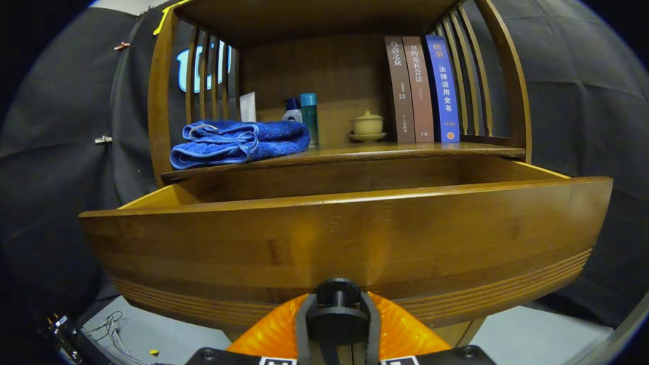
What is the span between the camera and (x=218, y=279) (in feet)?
0.45

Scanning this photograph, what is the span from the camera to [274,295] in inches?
5.37

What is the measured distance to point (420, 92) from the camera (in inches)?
16.15

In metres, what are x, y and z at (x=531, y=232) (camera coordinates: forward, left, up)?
(0.116, -0.143, -0.036)

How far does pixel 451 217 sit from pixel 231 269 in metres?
0.14

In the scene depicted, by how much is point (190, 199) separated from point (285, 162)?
7.03 inches

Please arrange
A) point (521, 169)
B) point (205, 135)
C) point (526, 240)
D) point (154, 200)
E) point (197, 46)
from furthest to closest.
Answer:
point (197, 46) → point (205, 135) → point (154, 200) → point (521, 169) → point (526, 240)

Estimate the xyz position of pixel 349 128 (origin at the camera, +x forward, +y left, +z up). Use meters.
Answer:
(0.601, -0.064, 0.161)

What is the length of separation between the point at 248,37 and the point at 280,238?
63.9 cm

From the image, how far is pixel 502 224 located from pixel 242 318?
19.8 cm

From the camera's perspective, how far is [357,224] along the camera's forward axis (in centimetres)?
12.4

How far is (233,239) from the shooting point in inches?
5.17

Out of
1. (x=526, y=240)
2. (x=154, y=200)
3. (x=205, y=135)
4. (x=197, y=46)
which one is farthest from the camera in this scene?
(x=197, y=46)

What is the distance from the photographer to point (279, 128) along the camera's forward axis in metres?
0.35

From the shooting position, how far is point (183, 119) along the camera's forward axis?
917 mm

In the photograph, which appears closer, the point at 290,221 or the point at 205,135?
the point at 290,221

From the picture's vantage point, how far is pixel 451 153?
0.26 m

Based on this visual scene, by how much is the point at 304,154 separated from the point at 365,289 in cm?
23.7

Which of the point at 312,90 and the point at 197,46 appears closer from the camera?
the point at 197,46

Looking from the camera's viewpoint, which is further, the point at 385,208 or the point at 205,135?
the point at 205,135

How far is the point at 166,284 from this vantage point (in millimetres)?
146

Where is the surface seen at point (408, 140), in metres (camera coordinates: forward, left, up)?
(0.438, -0.161, 0.097)

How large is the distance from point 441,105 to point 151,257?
19.58 inches
